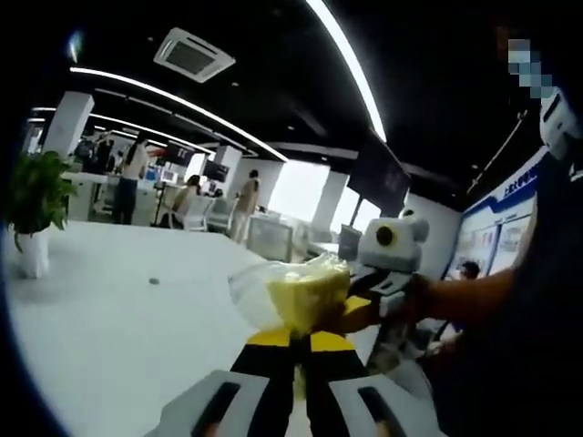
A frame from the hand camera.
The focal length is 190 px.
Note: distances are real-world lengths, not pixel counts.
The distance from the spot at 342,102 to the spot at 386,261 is two hundred seventy-nine centimetres.
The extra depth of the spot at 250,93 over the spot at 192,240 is one hundred fifty-two centimetres.
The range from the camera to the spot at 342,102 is two hundred twenty-one centimetres.
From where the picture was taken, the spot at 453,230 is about three hundred nine centimetres away.
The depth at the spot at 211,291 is fifty-five centimetres.
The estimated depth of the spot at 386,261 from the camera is twenty-three centimetres.
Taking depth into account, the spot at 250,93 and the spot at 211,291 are three hundred fourteen centimetres apart.
